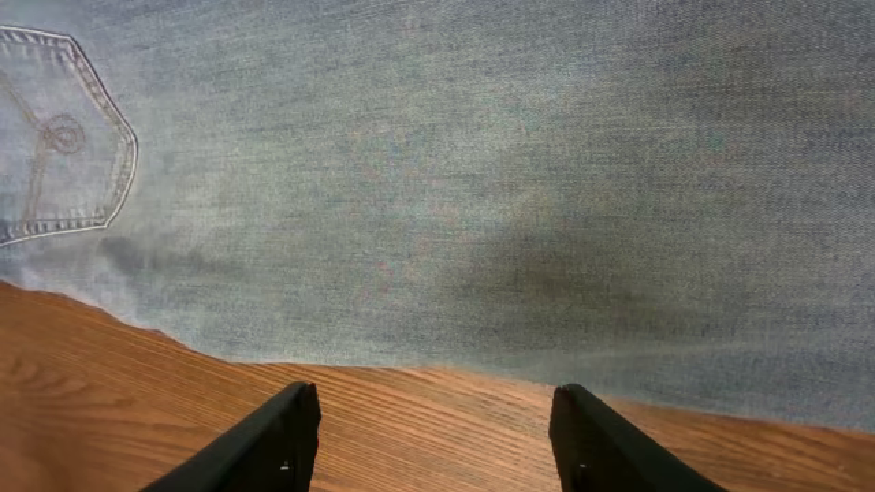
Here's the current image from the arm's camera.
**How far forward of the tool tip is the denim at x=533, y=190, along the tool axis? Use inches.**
4.4 in

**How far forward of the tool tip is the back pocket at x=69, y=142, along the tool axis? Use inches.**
8.4 in

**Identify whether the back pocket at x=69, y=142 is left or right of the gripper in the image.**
left

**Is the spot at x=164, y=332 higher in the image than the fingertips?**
yes

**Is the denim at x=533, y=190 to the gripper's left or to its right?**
right

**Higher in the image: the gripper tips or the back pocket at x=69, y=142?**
the back pocket at x=69, y=142

